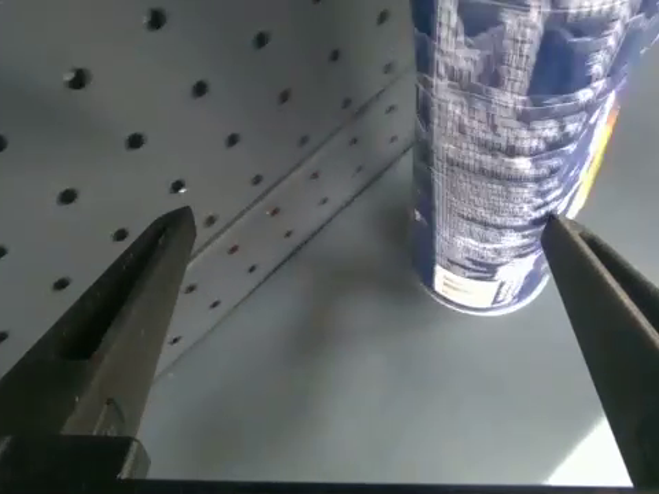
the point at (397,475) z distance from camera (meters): 0.187
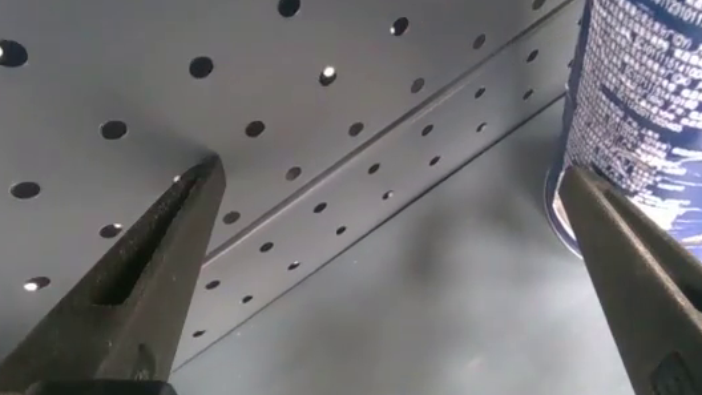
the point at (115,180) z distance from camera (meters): 0.106
